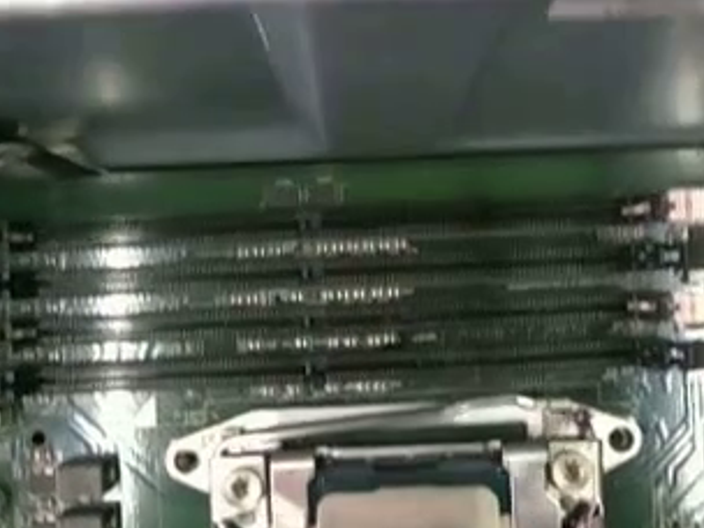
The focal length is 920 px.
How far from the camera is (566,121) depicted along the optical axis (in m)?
0.166

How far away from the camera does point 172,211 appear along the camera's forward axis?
0.654 feet

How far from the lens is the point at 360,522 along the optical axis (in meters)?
0.192

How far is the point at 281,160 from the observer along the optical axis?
7.61 inches

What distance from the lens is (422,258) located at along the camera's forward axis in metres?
0.199

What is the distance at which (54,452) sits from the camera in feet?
0.657

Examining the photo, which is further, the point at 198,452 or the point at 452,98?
the point at 198,452

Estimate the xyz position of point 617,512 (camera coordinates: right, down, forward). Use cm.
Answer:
(5.8, 5.4, 20.0)

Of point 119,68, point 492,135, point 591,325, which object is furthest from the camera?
point 591,325

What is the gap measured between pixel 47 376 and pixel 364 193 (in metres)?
0.078

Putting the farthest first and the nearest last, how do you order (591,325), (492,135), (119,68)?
(591,325) → (492,135) → (119,68)

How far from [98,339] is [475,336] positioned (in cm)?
8.1

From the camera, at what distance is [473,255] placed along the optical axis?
198mm

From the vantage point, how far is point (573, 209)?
198 mm

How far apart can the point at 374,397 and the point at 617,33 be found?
0.111 m

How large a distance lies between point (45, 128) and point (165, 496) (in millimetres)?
82

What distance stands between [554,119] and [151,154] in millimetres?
84

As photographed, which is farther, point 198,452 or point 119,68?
point 198,452

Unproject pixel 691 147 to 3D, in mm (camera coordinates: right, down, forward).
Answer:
(72, -25, 193)

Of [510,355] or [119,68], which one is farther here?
[510,355]

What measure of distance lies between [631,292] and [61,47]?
0.130m

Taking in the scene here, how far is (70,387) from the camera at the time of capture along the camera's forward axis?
0.654ft

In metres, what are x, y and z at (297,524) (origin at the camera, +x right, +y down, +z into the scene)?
(-0.011, 0.054, 0.194)
